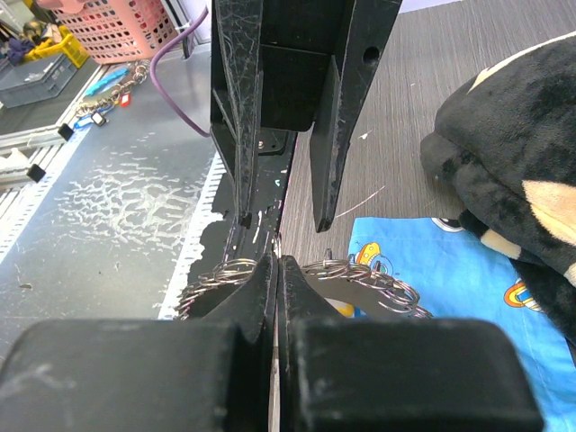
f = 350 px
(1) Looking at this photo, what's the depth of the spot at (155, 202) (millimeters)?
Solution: 535 millimeters
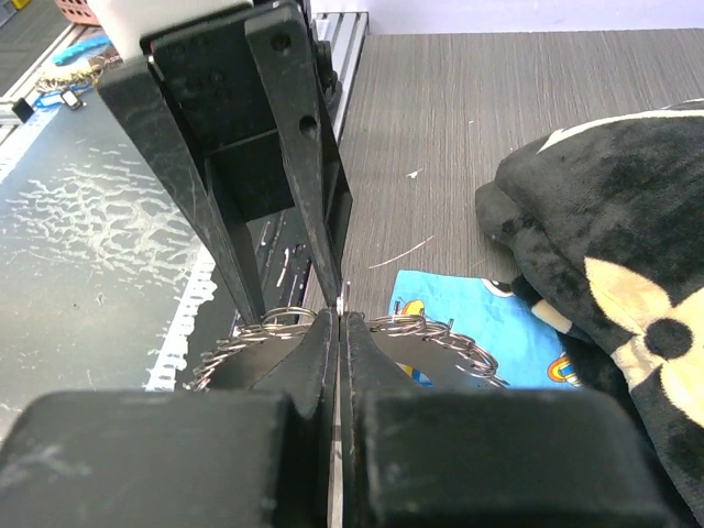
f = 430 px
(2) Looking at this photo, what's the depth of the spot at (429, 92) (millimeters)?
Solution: 613 millimeters
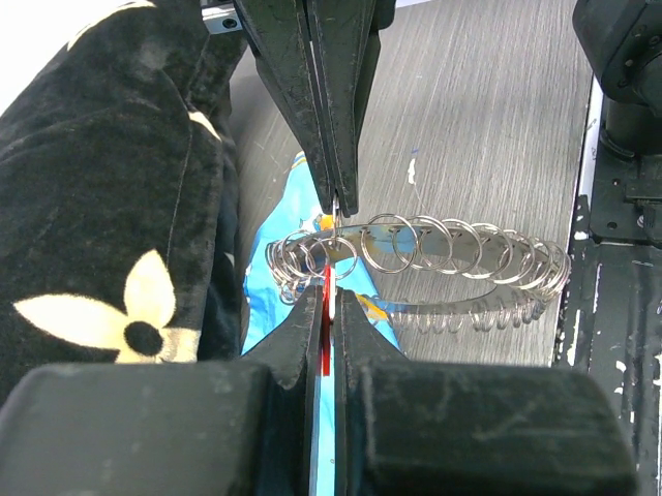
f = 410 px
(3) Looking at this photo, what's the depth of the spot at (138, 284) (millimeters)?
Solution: 324 millimeters
